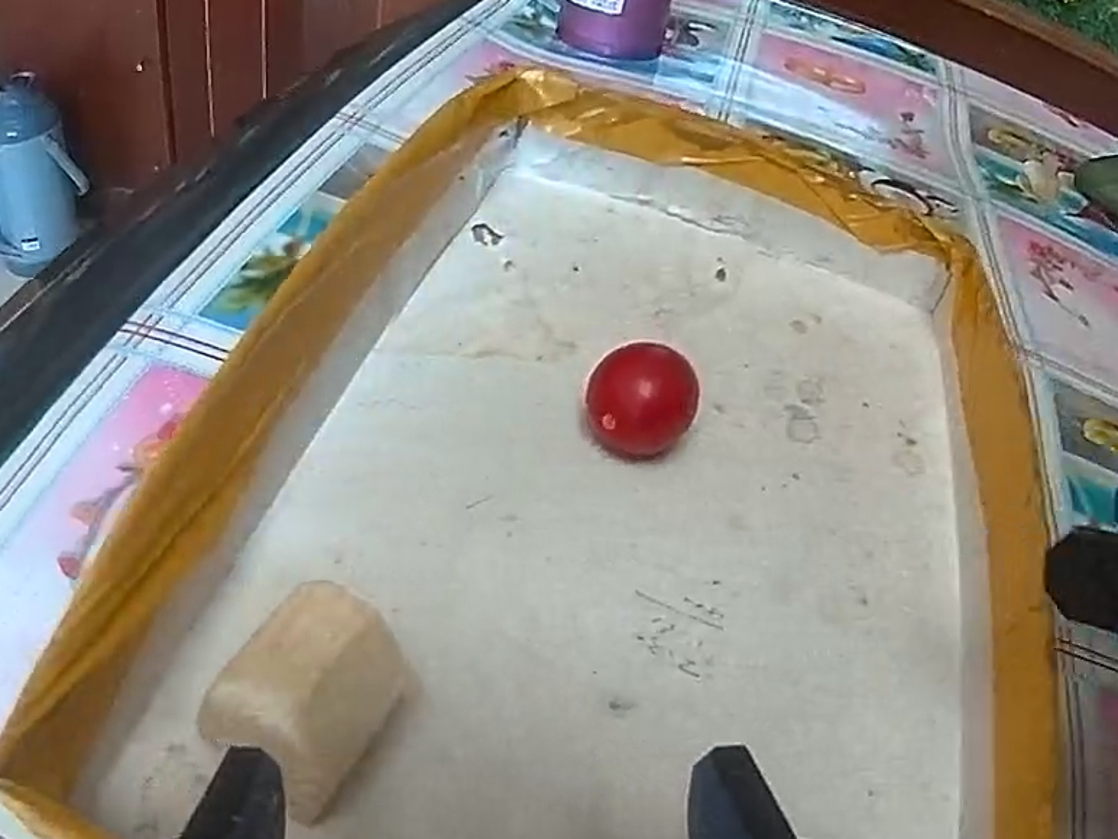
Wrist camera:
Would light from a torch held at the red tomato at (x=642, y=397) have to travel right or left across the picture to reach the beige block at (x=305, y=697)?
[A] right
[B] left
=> B
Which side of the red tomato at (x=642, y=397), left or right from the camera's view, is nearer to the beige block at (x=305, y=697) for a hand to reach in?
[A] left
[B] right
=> A
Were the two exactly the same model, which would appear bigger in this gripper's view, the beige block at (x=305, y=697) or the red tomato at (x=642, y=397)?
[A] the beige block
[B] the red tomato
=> A
